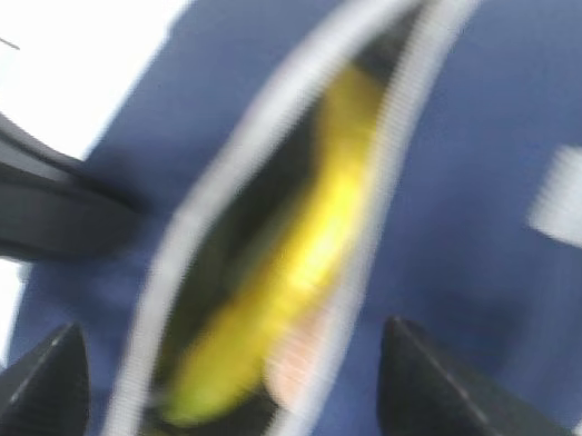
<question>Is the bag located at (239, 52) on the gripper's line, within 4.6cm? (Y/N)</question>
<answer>N</answer>
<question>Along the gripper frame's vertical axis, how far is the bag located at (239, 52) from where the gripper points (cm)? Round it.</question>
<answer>It's 6cm up in the gripper's frame.</answer>
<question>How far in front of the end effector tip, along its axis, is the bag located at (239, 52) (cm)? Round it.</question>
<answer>It's 6cm.</answer>
